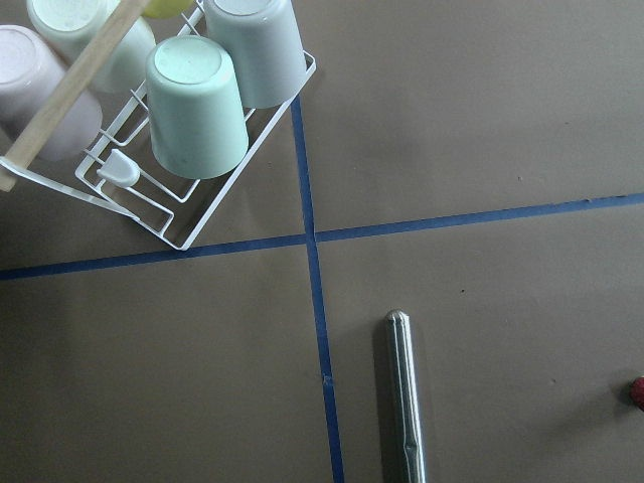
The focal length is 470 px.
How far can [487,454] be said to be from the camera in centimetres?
42.3

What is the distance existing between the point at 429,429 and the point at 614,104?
1.172 ft

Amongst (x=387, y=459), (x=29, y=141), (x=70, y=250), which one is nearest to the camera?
(x=29, y=141)

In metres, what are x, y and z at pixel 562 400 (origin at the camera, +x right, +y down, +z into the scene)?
(0.219, 0.143, 0.426)

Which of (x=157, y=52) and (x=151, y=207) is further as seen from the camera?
(x=151, y=207)

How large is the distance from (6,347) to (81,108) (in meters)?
0.25

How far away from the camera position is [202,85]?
30.6cm

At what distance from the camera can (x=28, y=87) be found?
12.52 inches

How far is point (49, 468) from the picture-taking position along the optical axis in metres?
0.43

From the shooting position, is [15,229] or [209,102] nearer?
[209,102]

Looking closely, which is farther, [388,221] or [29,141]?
[388,221]

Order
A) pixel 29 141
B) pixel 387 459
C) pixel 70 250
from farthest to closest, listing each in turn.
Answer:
pixel 70 250 → pixel 387 459 → pixel 29 141

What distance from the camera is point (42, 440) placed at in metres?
0.44

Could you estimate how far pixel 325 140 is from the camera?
45.8cm

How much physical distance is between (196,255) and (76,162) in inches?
6.07

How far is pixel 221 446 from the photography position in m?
0.43

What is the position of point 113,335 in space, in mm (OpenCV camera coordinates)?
(-199, 87, 446)

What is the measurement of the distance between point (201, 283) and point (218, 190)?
0.299 feet

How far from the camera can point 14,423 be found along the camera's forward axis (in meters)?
0.44

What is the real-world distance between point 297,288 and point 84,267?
208mm

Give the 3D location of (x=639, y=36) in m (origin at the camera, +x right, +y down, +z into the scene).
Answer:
(0.312, -0.204, 0.456)

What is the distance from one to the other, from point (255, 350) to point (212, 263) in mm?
93

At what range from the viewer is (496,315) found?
1.429 ft
